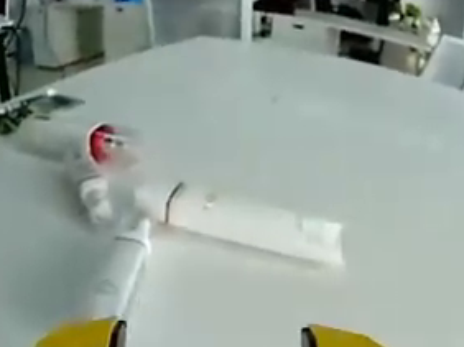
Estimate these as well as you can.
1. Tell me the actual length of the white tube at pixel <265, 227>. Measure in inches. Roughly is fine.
It's about 7 in long.
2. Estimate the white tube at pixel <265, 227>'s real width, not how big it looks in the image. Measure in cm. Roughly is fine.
Looks like 4 cm.
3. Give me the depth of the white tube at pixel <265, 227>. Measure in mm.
Close to 283 mm.
